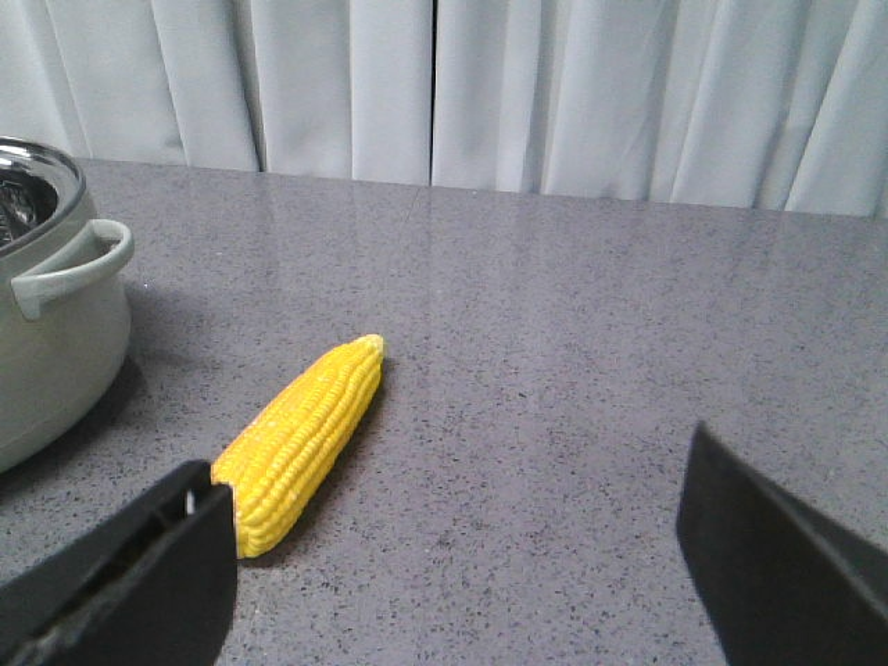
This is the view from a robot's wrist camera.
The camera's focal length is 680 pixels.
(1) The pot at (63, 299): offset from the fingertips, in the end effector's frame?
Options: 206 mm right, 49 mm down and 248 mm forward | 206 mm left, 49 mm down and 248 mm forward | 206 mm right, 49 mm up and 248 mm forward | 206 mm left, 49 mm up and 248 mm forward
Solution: 206 mm left, 49 mm down and 248 mm forward
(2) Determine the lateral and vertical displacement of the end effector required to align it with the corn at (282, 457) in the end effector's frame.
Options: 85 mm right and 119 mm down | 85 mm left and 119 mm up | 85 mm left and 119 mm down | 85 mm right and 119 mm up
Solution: 85 mm left and 119 mm down
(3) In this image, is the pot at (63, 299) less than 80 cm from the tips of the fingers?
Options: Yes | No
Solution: Yes
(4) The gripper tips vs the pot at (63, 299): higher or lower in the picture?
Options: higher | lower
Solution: lower
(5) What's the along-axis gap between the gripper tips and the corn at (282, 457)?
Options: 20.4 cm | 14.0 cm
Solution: 20.4 cm
